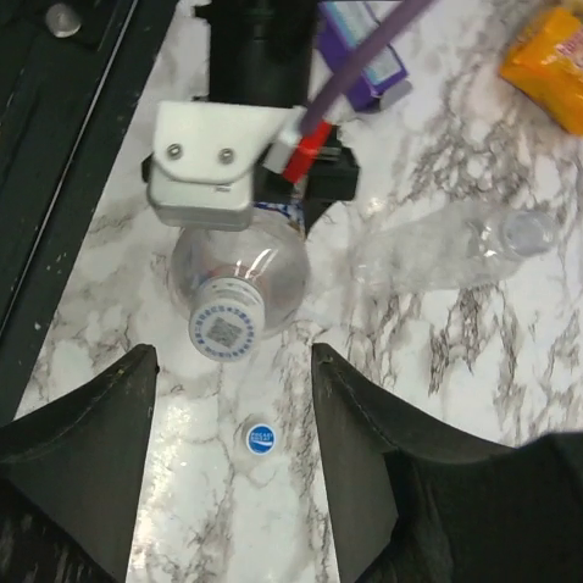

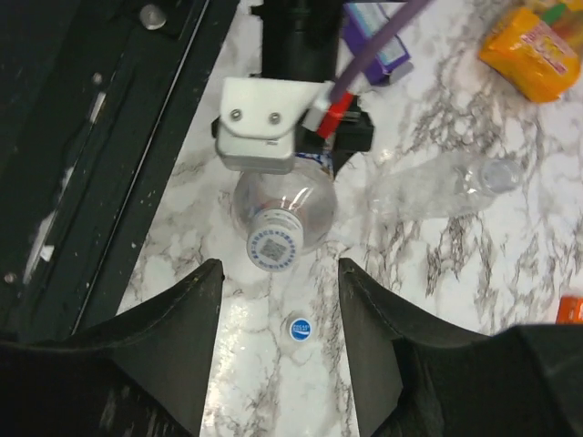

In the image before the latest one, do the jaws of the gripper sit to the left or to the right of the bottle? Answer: left
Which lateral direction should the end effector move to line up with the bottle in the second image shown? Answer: right
